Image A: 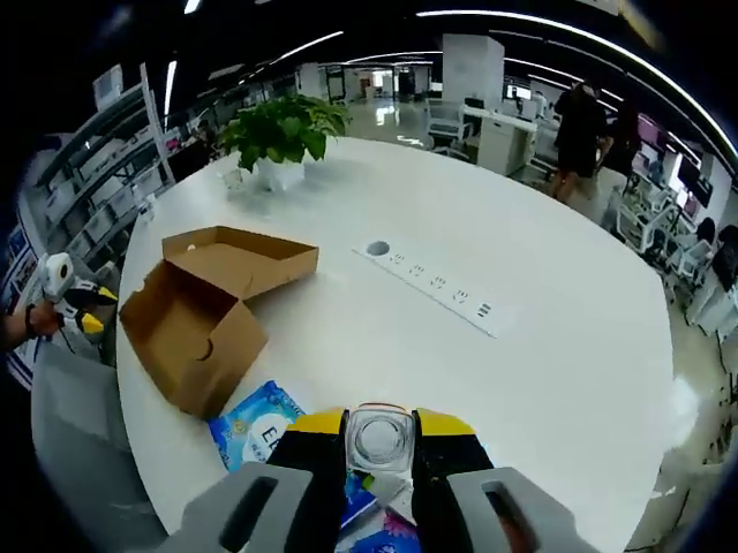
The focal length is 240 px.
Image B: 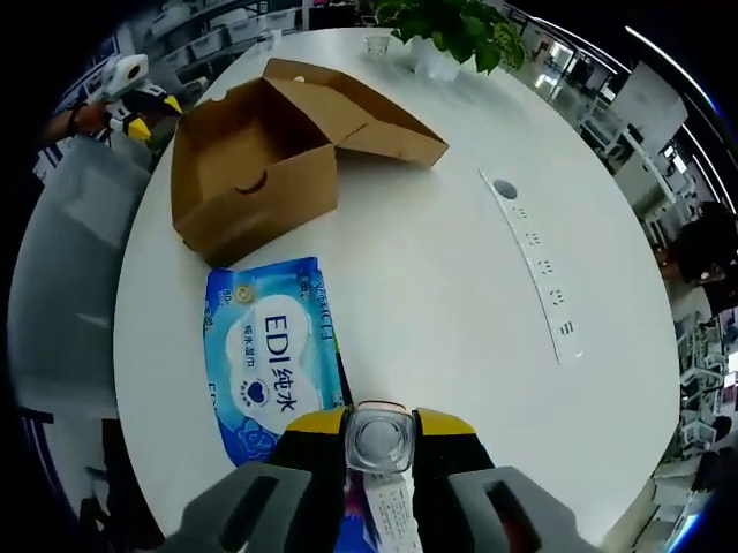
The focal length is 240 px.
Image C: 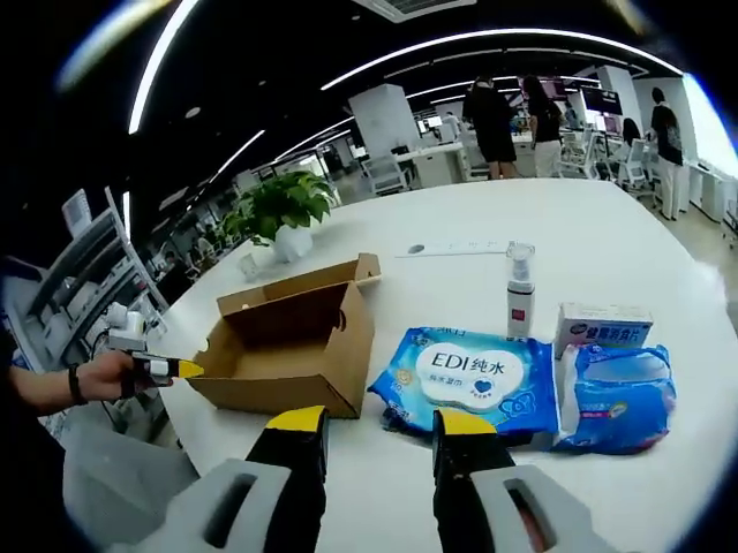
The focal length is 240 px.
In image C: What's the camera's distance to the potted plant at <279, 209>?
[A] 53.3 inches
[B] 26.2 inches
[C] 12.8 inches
[B]
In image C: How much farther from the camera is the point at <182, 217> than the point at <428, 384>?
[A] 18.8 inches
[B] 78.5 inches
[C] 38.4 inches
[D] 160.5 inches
[D]
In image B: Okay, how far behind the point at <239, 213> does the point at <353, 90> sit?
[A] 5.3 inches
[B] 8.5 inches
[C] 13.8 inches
[A]
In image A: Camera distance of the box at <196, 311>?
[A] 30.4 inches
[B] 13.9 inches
[B]
